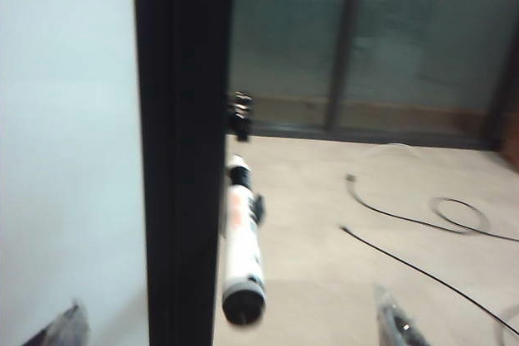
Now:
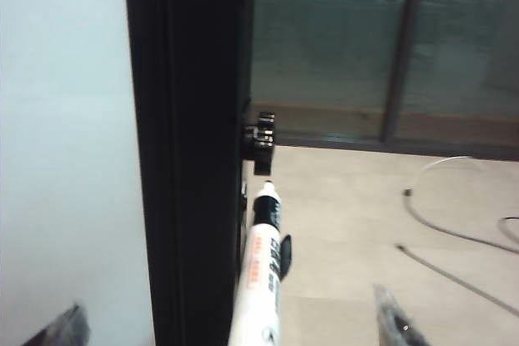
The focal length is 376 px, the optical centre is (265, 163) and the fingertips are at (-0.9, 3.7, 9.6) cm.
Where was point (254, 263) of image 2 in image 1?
[236, 212]
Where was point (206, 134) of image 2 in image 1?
[200, 107]
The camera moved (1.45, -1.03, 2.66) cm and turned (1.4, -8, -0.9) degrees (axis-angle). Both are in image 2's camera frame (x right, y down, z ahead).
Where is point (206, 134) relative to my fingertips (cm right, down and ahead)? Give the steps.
Same point in image 1: (200, 107)
Lens distortion: small
Without the rotation = (200, 107) rotated by (-1.4, 8, 0.9) degrees = (254, 116)
Disparity in x = 254 - 206 = 48 px
Pixels from centre = 254 - 265 = -11 px
Depth = (focal length * move right - pixels from centre * move ahead) / disparity = (376 * 1.45 - (-11) * 2.66) / 48 = (545.2 - (-29.26)) / 48 = 574.46 / 48 = 12.0 cm
Right of the camera = (x - centre x) * depth / focal length = (206 - 265) * 12.0 / 376 = -1.9 cm
Down from the camera = (y - centre y) * depth / focal length = (134 - 163) * 12.0 / 376 = -0.9 cm
Offset = (right, down, depth) - fingertips = (-1.9, -0.9, 12.0) - (-0.9, 3.7, 9.6) = (-1.0, -4.6, 2.4) cm
Would closing now pinch that exact spot? no
